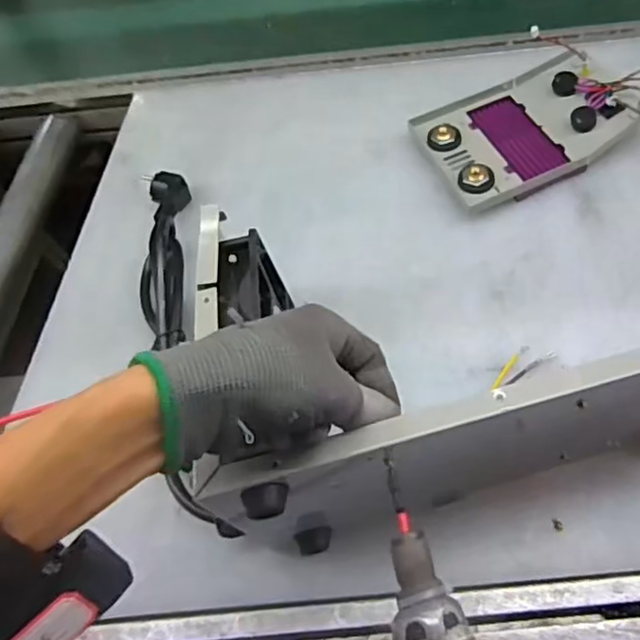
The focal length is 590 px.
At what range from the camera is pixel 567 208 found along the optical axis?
1.821 ft

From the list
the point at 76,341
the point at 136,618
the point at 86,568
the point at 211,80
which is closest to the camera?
the point at 86,568

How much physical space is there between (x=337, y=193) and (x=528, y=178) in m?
0.205

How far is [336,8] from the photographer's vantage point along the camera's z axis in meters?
0.826

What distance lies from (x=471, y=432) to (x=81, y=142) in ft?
2.275

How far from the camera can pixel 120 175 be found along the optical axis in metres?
0.719

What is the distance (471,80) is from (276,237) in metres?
0.306

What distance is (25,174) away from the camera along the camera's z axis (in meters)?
0.789

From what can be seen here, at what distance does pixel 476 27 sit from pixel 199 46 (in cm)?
39.6

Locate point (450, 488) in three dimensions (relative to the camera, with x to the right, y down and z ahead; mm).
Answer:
(104, 124, 458)

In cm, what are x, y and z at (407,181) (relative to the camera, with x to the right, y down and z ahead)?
(9.8, -15.1, 61.0)

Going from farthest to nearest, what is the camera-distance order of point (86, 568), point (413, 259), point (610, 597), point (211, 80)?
1. point (211, 80)
2. point (413, 259)
3. point (610, 597)
4. point (86, 568)

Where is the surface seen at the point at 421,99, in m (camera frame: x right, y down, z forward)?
(0.125, -0.265, 0.663)

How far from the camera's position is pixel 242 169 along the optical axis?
672 millimetres

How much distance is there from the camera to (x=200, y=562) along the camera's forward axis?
0.499m

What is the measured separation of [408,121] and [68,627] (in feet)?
1.739

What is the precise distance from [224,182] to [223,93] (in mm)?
173

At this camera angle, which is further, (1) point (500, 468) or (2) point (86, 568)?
(1) point (500, 468)

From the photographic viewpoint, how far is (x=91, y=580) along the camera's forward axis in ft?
1.043

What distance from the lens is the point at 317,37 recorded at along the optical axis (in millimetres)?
799

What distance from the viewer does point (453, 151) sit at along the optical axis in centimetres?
61.1

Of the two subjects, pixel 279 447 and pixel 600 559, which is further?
pixel 600 559

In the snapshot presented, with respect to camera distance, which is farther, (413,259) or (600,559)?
(413,259)
